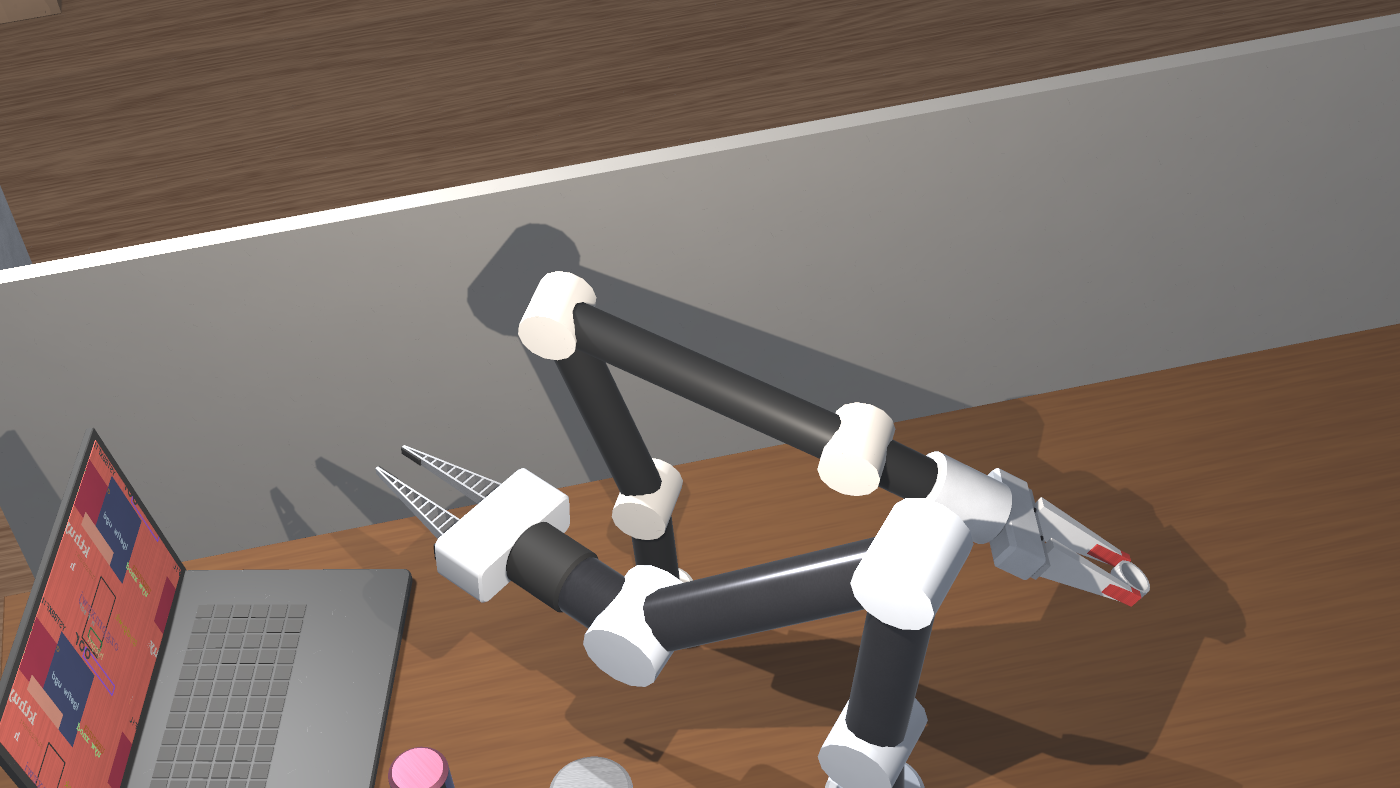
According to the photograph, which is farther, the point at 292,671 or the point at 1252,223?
the point at 1252,223

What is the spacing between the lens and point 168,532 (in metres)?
2.376

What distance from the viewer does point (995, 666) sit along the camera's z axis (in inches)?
80.54

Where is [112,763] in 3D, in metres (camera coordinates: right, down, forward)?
(-0.549, 0.345, 1.993)

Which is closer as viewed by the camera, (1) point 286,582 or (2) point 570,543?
(2) point 570,543

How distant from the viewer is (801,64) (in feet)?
12.238

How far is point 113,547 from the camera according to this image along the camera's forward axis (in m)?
2.047

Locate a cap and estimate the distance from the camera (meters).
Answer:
(1131, 576), 1.901 meters

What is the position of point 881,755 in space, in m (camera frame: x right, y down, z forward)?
(0.154, 0.307, 1.809)

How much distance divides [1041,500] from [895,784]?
280 mm

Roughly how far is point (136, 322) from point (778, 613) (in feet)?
2.677

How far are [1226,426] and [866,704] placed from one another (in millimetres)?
660

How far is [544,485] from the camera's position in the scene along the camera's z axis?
1.879m

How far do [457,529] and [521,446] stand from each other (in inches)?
21.61

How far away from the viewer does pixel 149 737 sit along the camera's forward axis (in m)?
2.048

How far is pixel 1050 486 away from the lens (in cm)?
219.7

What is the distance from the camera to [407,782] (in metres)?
1.844

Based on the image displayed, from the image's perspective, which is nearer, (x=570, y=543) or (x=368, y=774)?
(x=570, y=543)
